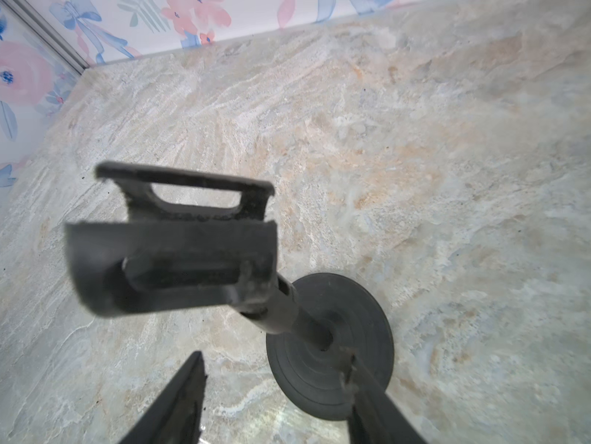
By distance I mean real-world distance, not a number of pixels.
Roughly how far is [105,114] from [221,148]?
1.076ft

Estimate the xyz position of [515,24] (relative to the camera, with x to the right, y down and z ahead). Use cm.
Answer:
(26.4, -22.2, 32.3)

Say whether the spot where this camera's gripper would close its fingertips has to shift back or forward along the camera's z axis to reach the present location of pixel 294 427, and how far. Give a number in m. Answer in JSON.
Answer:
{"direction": "forward", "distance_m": 0.124}

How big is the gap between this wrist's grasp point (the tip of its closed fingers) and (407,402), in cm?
17.3

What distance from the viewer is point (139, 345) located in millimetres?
280

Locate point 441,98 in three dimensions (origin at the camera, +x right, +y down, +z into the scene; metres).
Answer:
(0.172, -0.136, 0.309)

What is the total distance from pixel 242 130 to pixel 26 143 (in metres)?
0.610

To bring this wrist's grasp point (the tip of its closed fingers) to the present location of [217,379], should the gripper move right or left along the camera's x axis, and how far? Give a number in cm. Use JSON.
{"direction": "left", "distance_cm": 7.3}

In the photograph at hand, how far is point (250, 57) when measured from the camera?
1.425 ft

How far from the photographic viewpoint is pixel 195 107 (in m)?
0.420

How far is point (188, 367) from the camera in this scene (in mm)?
83

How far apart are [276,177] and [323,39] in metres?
0.243

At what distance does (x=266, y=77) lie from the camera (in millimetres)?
403

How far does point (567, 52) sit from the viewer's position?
0.961ft

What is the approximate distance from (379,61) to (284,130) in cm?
15.9

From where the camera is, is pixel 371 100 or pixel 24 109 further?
pixel 24 109

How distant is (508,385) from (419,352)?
0.197ft

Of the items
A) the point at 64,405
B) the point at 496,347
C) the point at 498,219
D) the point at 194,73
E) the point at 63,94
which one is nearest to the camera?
the point at 496,347

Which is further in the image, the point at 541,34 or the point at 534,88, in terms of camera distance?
the point at 541,34

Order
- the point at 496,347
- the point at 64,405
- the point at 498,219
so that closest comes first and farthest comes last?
the point at 496,347 < the point at 498,219 < the point at 64,405

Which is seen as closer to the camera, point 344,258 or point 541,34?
point 344,258

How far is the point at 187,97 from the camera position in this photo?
439mm

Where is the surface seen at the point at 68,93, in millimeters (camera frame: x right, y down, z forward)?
(-622, -330, 630)

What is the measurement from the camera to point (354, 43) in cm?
38.2

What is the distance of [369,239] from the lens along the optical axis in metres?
0.267

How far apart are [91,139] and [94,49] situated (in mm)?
289

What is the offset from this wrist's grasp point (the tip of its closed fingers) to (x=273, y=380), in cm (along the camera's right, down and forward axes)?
(-1.4, 9.0, 14.1)
